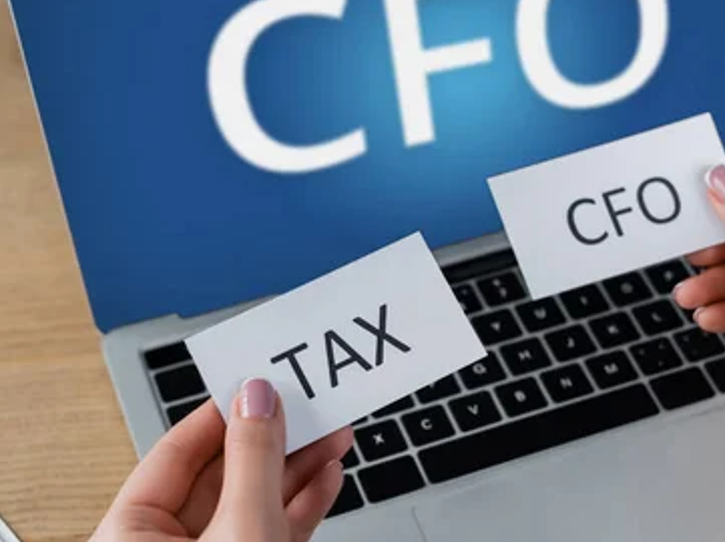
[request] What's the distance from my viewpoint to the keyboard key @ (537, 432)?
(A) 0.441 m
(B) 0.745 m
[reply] B
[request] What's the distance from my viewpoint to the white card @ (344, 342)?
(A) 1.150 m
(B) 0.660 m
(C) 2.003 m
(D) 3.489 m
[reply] B
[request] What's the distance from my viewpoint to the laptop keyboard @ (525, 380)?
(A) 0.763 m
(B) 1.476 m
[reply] A
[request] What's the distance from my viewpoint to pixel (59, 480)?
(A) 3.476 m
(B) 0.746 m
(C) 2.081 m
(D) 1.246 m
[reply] B
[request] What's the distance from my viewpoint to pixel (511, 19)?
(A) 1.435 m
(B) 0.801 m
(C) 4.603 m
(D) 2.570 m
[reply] B
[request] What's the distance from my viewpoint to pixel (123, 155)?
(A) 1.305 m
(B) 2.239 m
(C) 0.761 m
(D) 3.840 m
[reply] C
